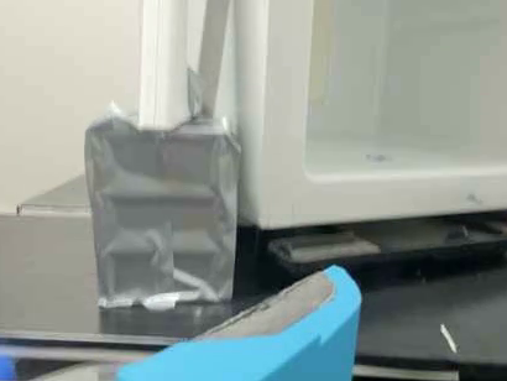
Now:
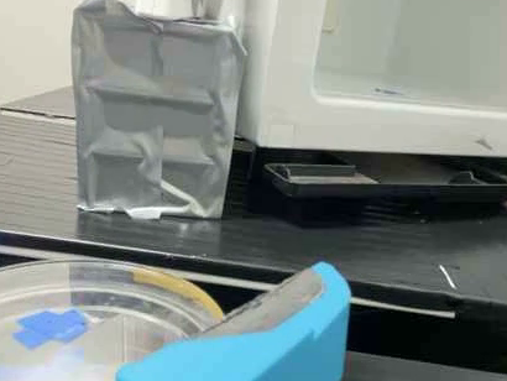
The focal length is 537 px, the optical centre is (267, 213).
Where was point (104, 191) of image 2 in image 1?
[122, 285]
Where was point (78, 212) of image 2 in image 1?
[100, 309]
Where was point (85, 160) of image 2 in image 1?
[103, 259]
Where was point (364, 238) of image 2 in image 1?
[368, 305]
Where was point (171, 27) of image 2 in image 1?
[171, 135]
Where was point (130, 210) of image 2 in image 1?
[147, 302]
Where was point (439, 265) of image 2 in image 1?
[441, 326]
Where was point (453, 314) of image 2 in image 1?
[456, 376]
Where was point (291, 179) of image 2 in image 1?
[293, 257]
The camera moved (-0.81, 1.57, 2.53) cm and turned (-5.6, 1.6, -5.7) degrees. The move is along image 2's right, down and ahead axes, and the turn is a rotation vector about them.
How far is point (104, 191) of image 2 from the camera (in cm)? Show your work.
Same point in image 1: (122, 285)
Lens distortion: small
Without the rotation = (122, 285) rotated by (5.6, -1.6, 5.7) degrees = (103, 217)
Parallax in y = 217 − 191 = 26 px
Pixels from centre = 217 − 213 = 4 px
Depth = (focal length × move down − pixels from centre × move ahead) / parallax = (537 × 1.57 − 4 × 2.53) / 26 = (843.09 − 10.12) / 26 = 832.97 / 26 = 32.0 cm
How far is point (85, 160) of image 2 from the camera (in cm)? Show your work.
Same point in image 1: (103, 259)
Lens distortion: small
Without the rotation = (103, 259) rotated by (5.6, -1.6, 5.7) degrees = (86, 189)
Parallax in y = 189 − 160 = 29 px
Pixels from centre = 189 − 213 = -24 px
Depth = (focal length × move down − pixels from centre × move ahead) / parallax = (537 × 1.57 − (-24) × 2.53) / 29 = (843.09 − (-60.72)) / 29 = 903.81 / 29 = 31.2 cm
